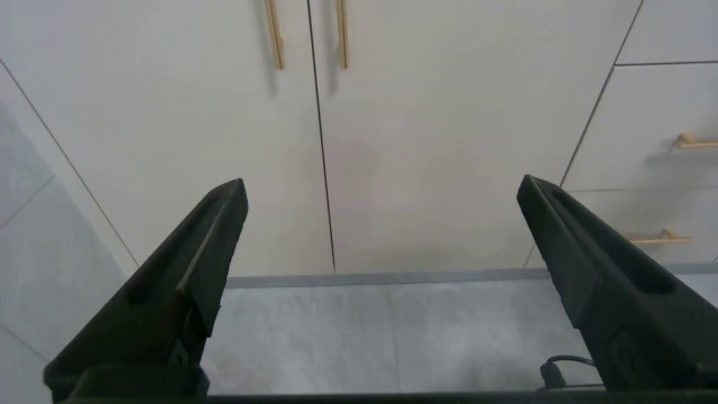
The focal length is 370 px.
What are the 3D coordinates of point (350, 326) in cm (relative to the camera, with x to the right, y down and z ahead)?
(-0.9, 26.9, 82.2)

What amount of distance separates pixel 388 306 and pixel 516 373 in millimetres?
294

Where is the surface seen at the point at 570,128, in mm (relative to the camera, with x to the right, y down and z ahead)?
(333, -119, 560)

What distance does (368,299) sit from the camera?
872 mm

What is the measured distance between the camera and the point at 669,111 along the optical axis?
0.548m

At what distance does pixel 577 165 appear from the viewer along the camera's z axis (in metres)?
0.609

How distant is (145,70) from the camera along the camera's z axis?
483 millimetres

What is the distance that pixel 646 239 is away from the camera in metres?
0.737

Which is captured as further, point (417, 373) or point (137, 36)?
point (417, 373)

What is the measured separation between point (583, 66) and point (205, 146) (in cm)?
55.4

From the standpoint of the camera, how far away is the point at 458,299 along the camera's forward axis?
861 mm

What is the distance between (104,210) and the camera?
0.646 metres

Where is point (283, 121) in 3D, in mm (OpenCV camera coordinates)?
(-104, -122, 537)

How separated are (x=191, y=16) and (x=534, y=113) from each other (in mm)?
483

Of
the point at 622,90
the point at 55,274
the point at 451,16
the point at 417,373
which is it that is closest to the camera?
the point at 451,16

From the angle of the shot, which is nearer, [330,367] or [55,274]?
[55,274]

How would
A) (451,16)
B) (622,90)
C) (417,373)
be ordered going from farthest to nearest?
(417,373)
(622,90)
(451,16)

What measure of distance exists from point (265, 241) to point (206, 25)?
0.388 metres

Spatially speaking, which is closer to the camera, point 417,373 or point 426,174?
point 426,174

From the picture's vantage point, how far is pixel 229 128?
1.780 feet

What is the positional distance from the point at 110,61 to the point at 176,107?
92 millimetres

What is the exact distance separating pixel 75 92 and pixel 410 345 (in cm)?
73.1

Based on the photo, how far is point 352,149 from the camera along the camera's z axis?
1.887ft
